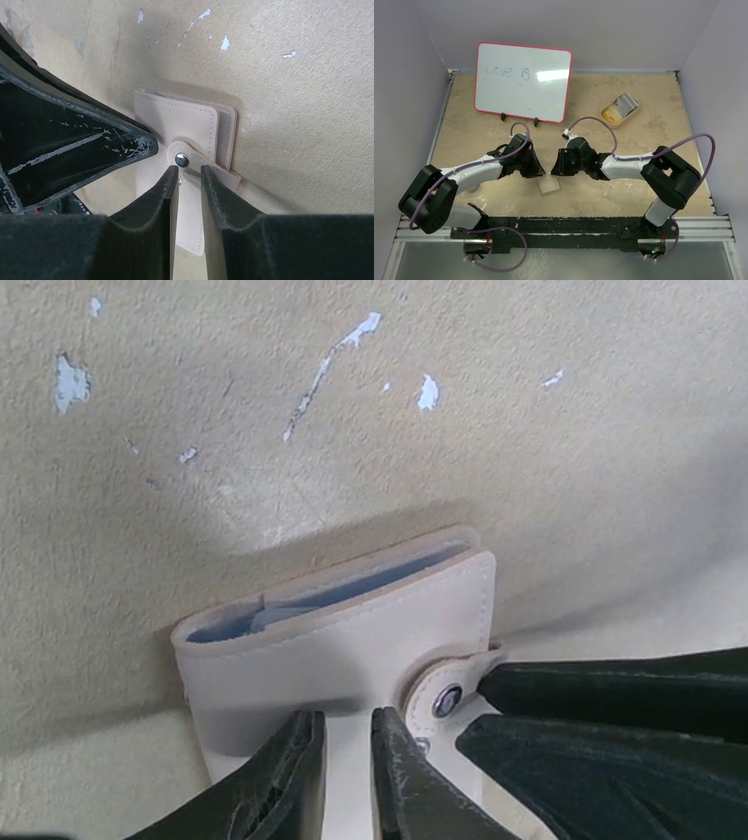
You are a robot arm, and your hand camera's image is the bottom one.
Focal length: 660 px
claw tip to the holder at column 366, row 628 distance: 2 cm.
